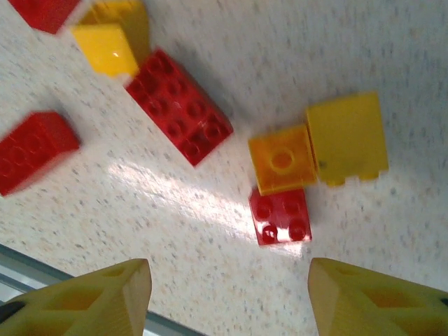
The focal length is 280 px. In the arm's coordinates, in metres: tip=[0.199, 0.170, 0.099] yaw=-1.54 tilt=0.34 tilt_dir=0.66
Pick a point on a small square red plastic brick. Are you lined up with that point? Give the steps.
Small square red plastic brick: pixel (280, 215)
Where the gripper would land: (253, 208)
Offset right in the picture ≈ 0.016 m
Offset up in the picture ≈ -0.004 m
Picture right, in the arm's axes = (cos(yaw), sin(yaw)) = (cos(-1.54), sin(-1.54)) = (0.031, -1.000)
Picture up, in the arm's axes = (-sin(yaw), cos(yaw)) = (1.000, 0.031)
Move = offset right × picture right + offset up × picture up = 0.016 × (0.031, -1.000) + (-0.004) × (1.000, 0.031) = (-0.004, -0.016) m
Goal = tip + move = (0.199, 0.170) + (-0.004, -0.016) = (0.195, 0.154) m
Length of the move = √((-0.004)² + (-0.016)²) = 0.016 m
Lined up (within 0.02 m)? 0.016 < 0.02, so yes
